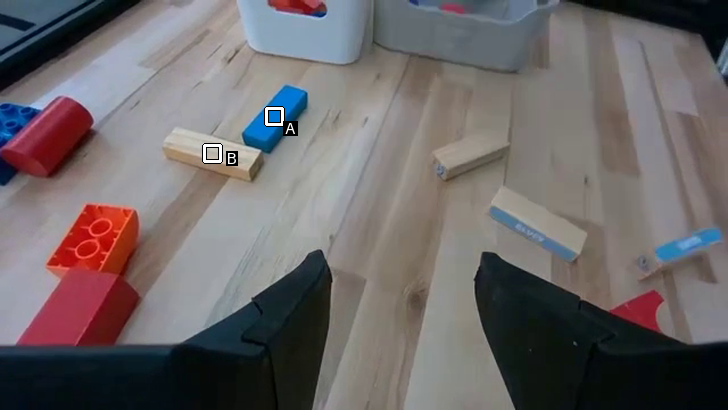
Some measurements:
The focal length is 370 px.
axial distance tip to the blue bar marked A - 9.2 inches.
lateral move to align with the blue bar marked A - Left by 3.7 inches.
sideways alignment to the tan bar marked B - Left by 5.3 inches.
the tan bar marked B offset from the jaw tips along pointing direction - 7.6 inches.
